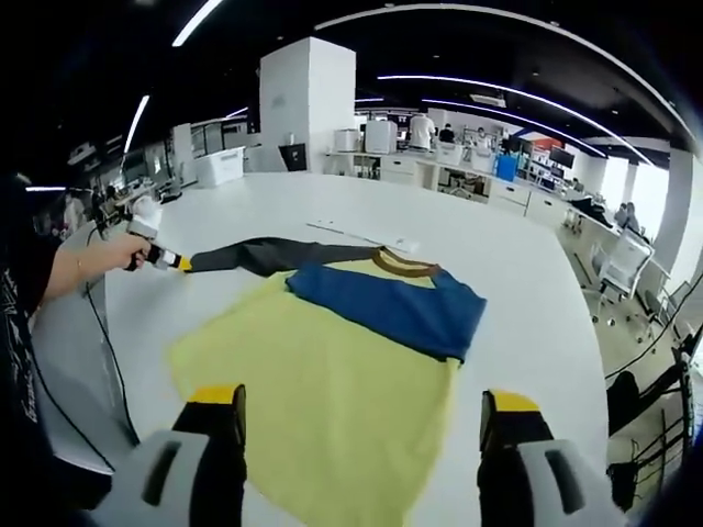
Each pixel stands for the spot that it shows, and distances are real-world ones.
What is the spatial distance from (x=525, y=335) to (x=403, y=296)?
0.696 feet

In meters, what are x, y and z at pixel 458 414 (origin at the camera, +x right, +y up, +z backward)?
(0.105, -0.143, -0.206)

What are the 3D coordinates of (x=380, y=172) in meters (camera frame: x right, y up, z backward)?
(0.205, 1.164, -2.251)

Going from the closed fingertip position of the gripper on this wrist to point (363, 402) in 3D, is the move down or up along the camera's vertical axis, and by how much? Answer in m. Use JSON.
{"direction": "down", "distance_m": 0.071}

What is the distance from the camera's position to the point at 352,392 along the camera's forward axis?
9.07 inches

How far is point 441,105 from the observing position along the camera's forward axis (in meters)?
4.952

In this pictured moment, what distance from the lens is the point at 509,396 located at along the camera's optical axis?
84 millimetres

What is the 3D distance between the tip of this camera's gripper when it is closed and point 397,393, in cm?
12.5

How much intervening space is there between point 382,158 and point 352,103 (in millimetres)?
1380

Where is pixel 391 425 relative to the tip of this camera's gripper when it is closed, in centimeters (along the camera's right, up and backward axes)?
(1.9, -8.8, -7.2)

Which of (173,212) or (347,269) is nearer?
(347,269)

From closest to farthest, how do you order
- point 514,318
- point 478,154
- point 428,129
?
point 514,318, point 478,154, point 428,129

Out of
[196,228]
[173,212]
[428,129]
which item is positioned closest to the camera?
[196,228]

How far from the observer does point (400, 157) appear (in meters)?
2.077

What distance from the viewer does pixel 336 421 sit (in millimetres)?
203

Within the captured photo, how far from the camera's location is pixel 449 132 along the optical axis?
5084mm

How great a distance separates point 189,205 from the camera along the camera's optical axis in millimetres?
871

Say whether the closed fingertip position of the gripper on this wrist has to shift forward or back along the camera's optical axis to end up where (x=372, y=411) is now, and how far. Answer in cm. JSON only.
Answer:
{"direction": "forward", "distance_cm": 8.6}

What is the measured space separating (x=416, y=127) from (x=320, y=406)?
180.57 inches

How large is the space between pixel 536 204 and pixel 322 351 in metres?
2.273

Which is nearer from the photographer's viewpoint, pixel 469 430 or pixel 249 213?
pixel 469 430

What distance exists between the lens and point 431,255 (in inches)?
18.72

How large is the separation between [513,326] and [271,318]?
1.224 ft

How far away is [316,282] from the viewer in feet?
1.235

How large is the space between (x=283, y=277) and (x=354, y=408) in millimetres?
259

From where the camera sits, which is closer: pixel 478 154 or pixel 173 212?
pixel 173 212

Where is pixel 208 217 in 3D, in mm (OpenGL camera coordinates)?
(-556, 236, -683)
